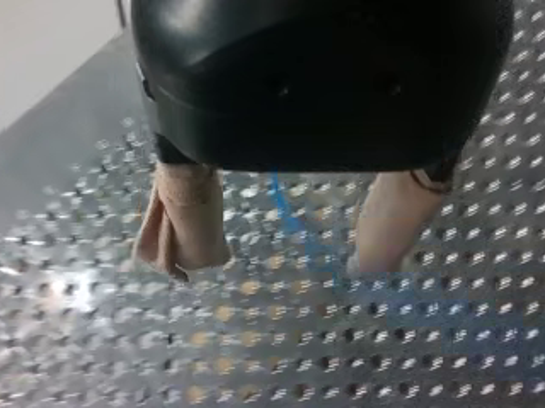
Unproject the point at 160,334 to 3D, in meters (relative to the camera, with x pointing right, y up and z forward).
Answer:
(-0.062, -0.072, 0.283)

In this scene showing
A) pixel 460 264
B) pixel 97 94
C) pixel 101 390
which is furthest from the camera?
pixel 97 94

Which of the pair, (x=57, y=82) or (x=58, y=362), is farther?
(x=57, y=82)

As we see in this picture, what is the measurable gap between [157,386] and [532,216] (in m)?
0.23

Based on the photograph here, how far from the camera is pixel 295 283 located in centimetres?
29.3

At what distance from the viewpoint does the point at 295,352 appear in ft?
0.93

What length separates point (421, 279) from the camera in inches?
11.65

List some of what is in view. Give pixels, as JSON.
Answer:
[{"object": "blue cable", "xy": [283, 208]}]

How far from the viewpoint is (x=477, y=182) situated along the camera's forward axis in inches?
12.28

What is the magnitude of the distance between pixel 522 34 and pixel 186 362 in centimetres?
29.1

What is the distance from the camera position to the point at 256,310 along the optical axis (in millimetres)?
288

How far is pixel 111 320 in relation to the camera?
0.931ft

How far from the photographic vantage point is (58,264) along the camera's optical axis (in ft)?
0.95

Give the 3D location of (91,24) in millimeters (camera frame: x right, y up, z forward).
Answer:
(-116, 115, 334)

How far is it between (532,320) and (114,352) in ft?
0.76

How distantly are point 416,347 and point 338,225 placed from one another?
80 mm

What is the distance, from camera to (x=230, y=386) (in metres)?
0.28

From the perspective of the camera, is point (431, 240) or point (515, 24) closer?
point (431, 240)
